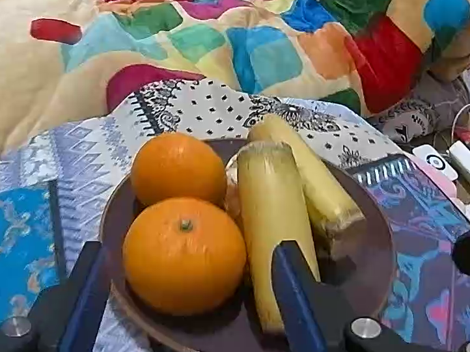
Measured across, the small orange near (182,248) comes to 6.4 centimeters.
The camera is separated from the dark round plate by 20.3 centimeters.
As the crow flies, the dark round plate near (225,336) to the small orange near (182,248) is 5.9 centimeters.
The distance from the camera to the small orange near (182,248) comes out to 19.4 centimeters.
